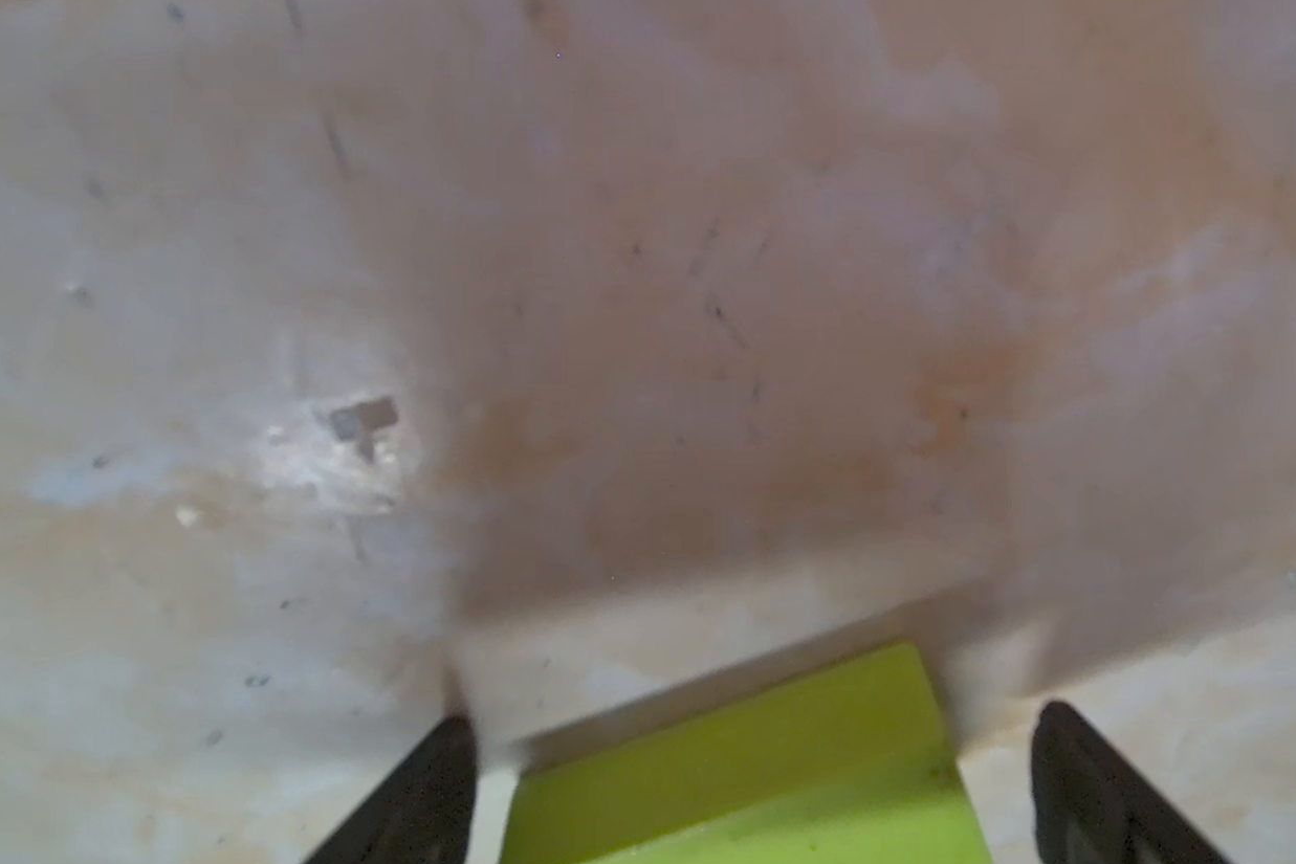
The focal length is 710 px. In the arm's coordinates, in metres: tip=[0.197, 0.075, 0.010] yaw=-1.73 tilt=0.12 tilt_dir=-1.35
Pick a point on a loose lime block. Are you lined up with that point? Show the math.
Loose lime block: at (743, 844)
Where the gripper would land: (743, 768)
Gap right in the picture ≈ 0.000 m
Gap up in the picture ≈ -0.006 m
Picture right, in the arm's axes = (cos(yaw), sin(yaw)) = (cos(-1.73), sin(-1.73)) = (-0.159, -0.987)
Picture up, in the arm's axes = (-sin(yaw), cos(yaw)) = (0.987, -0.159)
Move = gap right × picture right + gap up × picture up = 0.000 × (-0.159, -0.987) + (-0.006) × (0.987, -0.159) = (-0.006, 0.001) m
Goal = tip + move = (0.197, 0.075) + (-0.006, 0.001) = (0.191, 0.076) m
Length of the move = √((-0.006)² + 0.001²) = 0.006 m
Lined up (within 0.02 m)? 0.006 < 0.02, so yes
